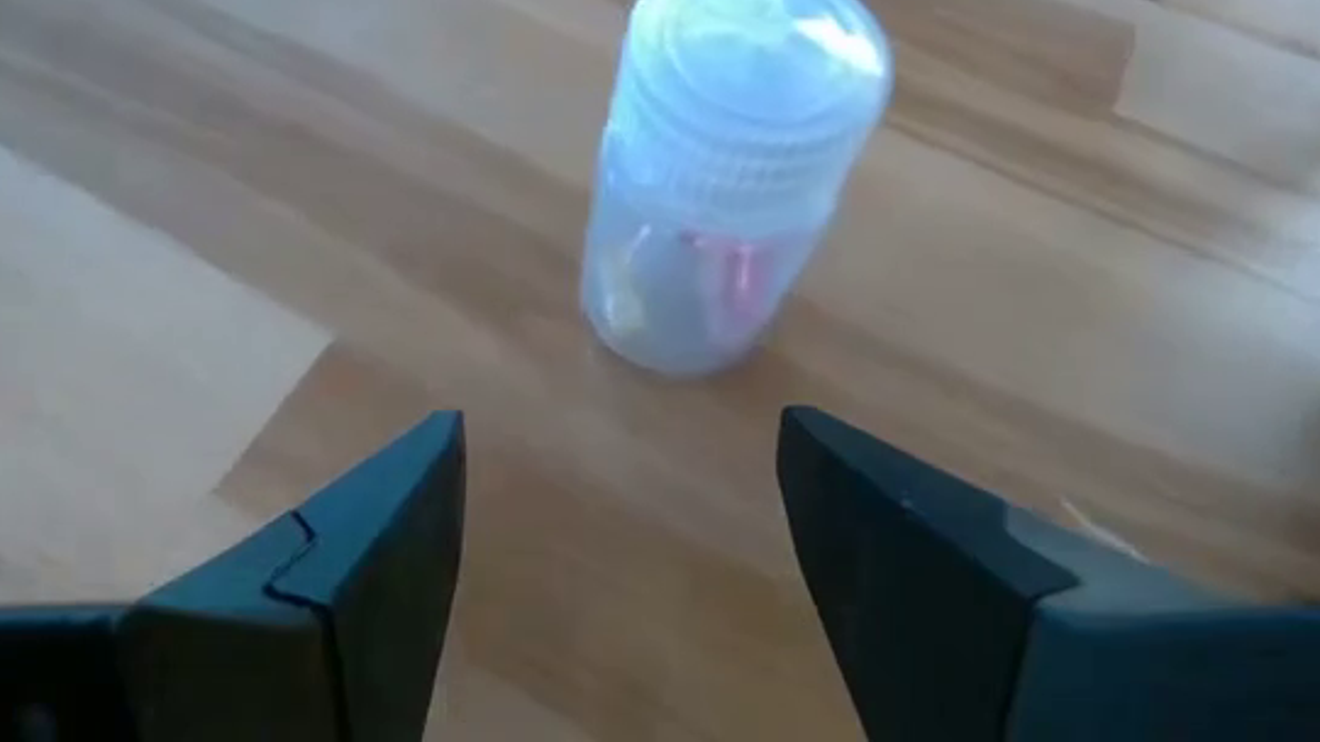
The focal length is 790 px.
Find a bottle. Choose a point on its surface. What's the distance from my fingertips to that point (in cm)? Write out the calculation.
Where the fingertips would meet: at (636, 438), depth ≈ 10.9 cm
Bottle: at (752, 84), depth ≈ 9.1 cm
Ahead = object depth - fingertip depth = 9.1 - 10.9 = -1.8 cm
Right of the fingertips ≈ 1.2 cm
Down from the fingertips ≈ -4.4 cm
Total distance = √(ahead² + right² + down²) = √((-1.8)² + 1.2² + (-4.4)²) = 4.9 cm
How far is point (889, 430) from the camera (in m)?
0.139
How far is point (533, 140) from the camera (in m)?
0.166
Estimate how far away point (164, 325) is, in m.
0.140
